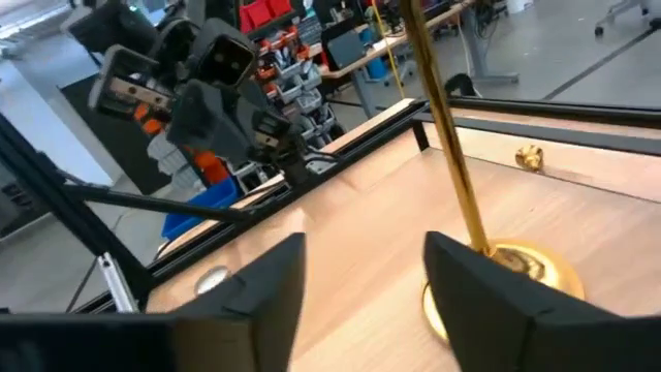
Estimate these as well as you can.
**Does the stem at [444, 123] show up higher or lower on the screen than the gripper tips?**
higher

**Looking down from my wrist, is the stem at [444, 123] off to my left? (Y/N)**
N

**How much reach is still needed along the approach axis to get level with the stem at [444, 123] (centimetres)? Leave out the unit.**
2.4

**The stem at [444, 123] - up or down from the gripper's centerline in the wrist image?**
up

